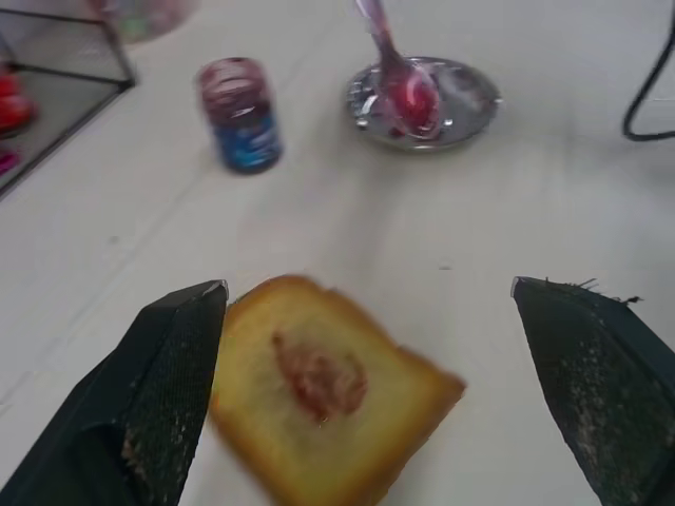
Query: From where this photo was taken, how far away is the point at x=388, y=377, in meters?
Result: 0.226 meters
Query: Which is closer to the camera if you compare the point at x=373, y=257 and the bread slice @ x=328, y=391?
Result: the bread slice @ x=328, y=391
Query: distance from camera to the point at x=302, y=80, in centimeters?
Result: 44.2 centimeters
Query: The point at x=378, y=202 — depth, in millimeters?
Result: 331 millimeters
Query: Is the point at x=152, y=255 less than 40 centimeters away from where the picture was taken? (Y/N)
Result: Y
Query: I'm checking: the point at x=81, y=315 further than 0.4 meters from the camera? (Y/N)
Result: N
